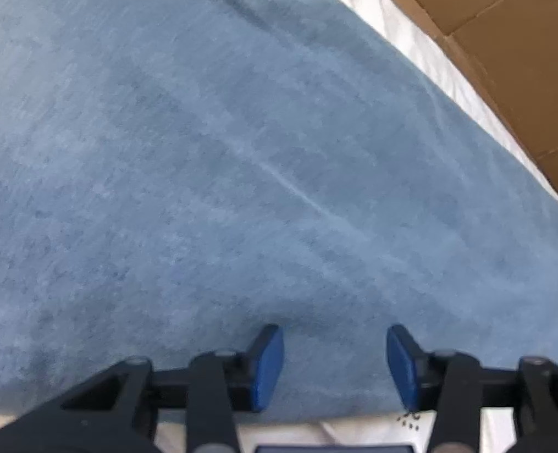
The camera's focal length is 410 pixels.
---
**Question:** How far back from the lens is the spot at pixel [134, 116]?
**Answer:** 17.5 centimetres

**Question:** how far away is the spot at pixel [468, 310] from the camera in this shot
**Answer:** 27.1 centimetres

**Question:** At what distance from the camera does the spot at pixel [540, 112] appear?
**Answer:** 49.1 centimetres

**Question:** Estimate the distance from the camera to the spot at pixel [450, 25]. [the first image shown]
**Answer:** 47.9 centimetres

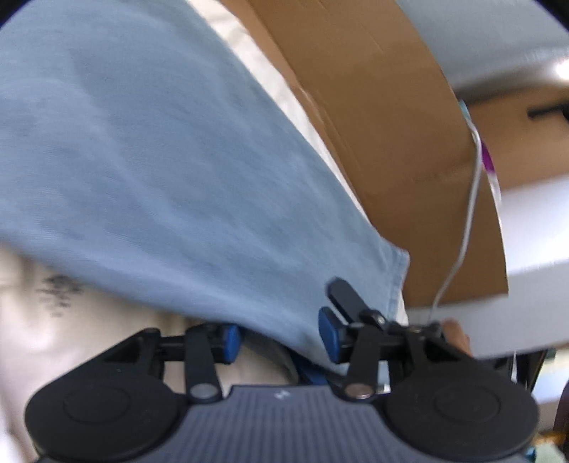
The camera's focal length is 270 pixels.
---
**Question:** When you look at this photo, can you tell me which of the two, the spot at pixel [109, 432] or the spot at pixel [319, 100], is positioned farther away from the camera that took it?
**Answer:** the spot at pixel [319, 100]

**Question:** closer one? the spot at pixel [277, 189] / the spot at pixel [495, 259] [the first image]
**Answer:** the spot at pixel [277, 189]

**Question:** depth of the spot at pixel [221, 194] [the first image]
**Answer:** 19.1 centimetres

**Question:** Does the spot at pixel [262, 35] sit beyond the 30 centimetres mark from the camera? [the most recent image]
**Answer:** yes

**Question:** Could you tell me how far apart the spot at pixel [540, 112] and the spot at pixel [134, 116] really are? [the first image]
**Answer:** 54.8 centimetres

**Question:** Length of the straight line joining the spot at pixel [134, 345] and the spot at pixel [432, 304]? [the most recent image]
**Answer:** 48.1 centimetres

